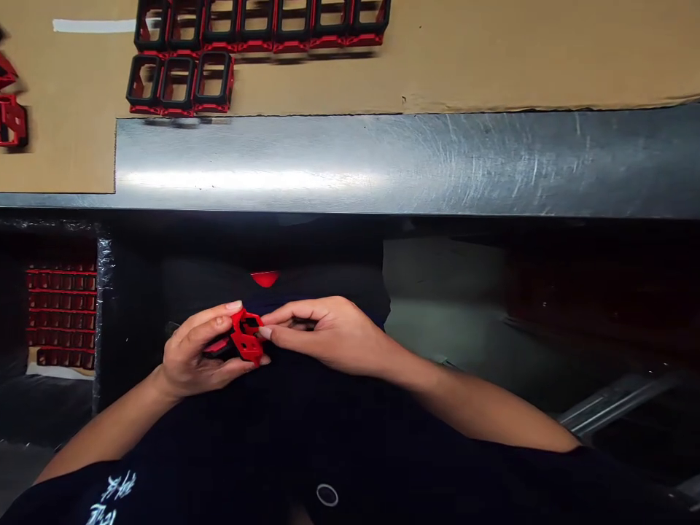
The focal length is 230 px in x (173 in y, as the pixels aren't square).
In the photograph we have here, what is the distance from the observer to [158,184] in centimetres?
17.6

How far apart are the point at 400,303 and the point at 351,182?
3.669 ft

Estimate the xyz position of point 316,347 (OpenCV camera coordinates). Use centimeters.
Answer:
(-2.5, 8.9, 19.3)

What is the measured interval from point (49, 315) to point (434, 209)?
0.83m

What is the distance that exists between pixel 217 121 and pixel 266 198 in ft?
0.37

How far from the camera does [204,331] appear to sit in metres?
0.16

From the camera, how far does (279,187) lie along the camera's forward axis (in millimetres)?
221

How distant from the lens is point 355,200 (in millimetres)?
250

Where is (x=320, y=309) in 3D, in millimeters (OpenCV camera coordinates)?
(-24, 55, 213)

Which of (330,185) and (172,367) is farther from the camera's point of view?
(330,185)

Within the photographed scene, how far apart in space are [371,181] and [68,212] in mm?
414

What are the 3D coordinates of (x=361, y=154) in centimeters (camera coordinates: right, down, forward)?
(1.0, -13.7, 24.4)

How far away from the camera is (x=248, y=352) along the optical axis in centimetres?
18.7

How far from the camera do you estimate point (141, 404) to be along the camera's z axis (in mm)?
176

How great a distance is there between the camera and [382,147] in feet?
0.82

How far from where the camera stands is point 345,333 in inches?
7.95

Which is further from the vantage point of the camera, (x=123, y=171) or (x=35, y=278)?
(x=35, y=278)

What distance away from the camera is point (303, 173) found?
0.23 meters

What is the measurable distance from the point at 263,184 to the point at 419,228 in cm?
102.9

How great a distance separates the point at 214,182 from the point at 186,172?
0.03 metres

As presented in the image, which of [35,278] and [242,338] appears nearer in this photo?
[242,338]
